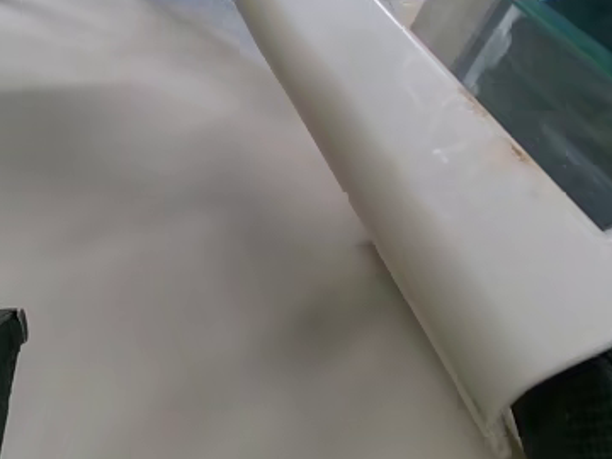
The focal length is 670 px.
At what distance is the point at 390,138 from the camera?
0.370 feet

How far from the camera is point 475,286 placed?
92mm

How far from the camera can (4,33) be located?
1.094 ft

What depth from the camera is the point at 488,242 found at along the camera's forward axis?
0.094m

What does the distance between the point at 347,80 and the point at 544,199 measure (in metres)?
0.046

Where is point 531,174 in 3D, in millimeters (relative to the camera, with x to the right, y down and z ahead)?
(32, -8, 99)

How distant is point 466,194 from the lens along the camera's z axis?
0.327 feet

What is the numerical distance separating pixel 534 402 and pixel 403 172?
0.129 ft

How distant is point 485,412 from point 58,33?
32.9cm

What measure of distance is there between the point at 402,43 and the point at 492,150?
3.4 centimetres

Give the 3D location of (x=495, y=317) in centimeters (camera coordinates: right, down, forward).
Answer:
(2.4, 1.1, 8.8)

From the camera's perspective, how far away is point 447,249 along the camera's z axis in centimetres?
9.7

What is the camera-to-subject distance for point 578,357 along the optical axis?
0.079 m

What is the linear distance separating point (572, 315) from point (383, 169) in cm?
3.9

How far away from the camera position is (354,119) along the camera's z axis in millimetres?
120

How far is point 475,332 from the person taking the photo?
0.091 meters

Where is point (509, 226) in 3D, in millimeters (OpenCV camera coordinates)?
(27, 0, 94)
